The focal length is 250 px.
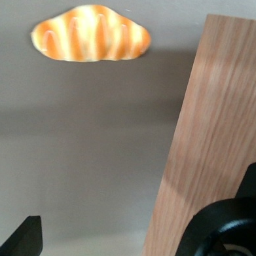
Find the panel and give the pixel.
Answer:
(249, 95)

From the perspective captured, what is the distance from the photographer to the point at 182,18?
32.9 centimetres

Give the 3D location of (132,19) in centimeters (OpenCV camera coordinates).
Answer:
(0.5, -13.5, 31.4)

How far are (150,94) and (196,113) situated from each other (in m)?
0.199

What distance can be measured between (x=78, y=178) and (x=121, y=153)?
7.9 centimetres

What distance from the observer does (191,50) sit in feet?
1.159

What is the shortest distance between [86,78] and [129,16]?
0.312 ft

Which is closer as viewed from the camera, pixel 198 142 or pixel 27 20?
pixel 198 142

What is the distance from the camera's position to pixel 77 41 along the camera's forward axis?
0.904 ft

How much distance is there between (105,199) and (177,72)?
9.53 inches

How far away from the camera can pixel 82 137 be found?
1.218ft

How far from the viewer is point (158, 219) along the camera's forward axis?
0.685 feet

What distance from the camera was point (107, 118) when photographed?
1.207ft

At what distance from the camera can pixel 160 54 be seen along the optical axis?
1.129 ft

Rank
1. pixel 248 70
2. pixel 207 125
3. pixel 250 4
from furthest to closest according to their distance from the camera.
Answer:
pixel 250 4
pixel 207 125
pixel 248 70

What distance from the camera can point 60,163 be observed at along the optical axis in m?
0.381

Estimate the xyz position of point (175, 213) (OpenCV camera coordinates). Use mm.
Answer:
(36, 64, 188)

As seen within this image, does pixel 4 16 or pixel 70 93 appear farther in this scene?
pixel 70 93

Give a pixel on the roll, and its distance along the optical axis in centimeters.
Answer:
[89, 33], 27.4 centimeters
